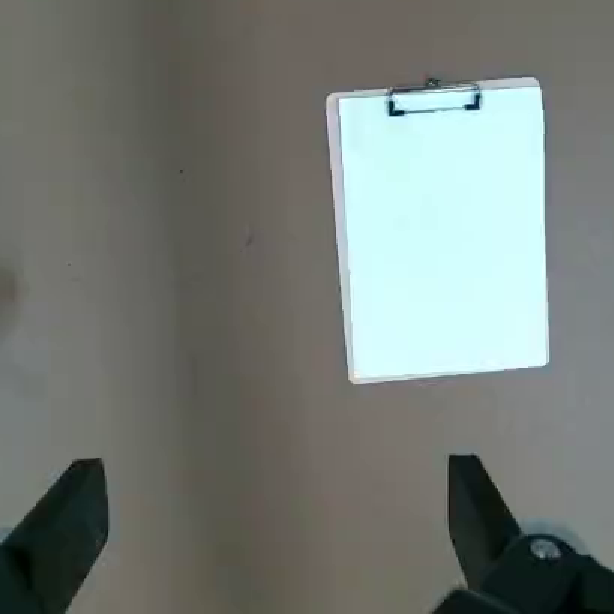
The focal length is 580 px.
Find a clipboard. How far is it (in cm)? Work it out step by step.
Pixel: (437, 162)
Opposite edges: (432, 80), (455, 374)
Size in the image = √((455 − 432)² + (374 − 80)²) = 295 px
True size ≈ 31.4 cm
Distance = focal length × true size ÷ size in the image = 580 × 31.4 ÷ 295 = 61.7 cm
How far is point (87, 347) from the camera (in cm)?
61.9
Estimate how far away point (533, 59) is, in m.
0.595
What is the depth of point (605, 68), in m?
0.597
